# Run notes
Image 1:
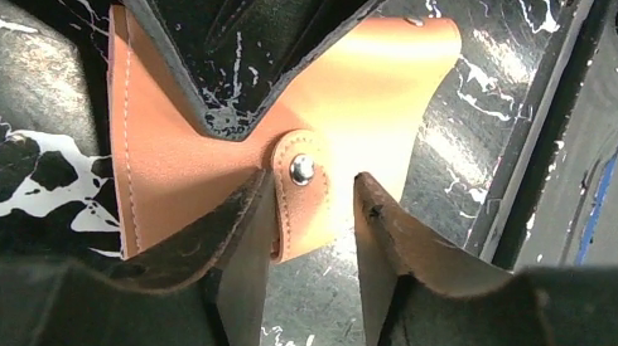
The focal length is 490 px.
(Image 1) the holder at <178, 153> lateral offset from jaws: 1.4 inches to the left
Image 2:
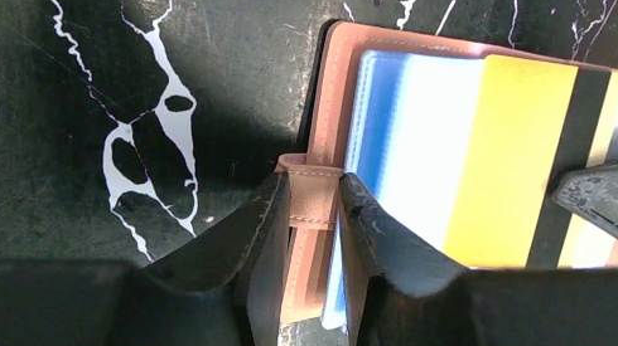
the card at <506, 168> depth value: 7.2 inches
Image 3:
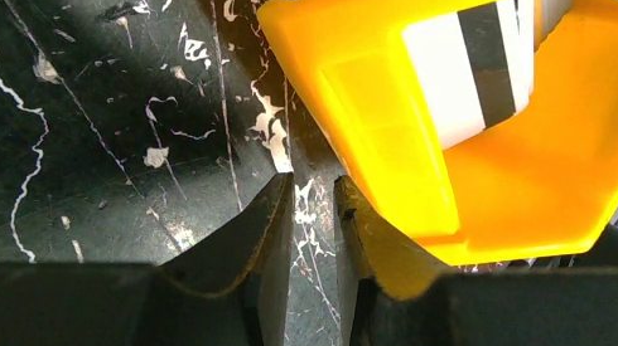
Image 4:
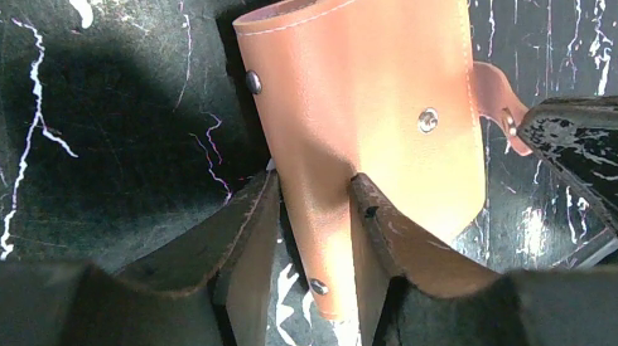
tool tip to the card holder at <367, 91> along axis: 0.6 inches
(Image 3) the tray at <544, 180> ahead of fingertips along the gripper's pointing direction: 0.6 inches
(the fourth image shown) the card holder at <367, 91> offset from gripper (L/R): 0.6 inches to the right
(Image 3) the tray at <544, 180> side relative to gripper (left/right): Right
